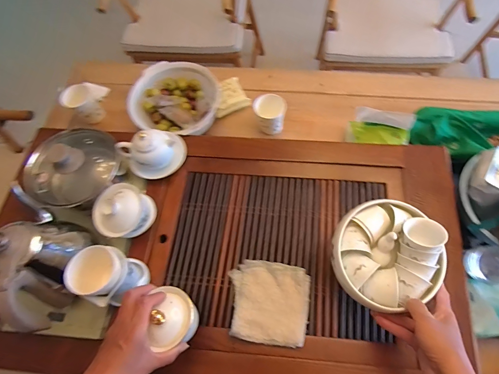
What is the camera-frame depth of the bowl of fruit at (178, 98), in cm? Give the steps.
Edge pixels: (126, 98), (219, 98)
Real span parallel to the image plane ≈ 22.8 cm
Span in the image = 219 - 126 = 93 px
Focal length ≈ 310 px
Distance = focal length · real span / span in the image = 310 · 22.8 / 93 = 76.0 cm
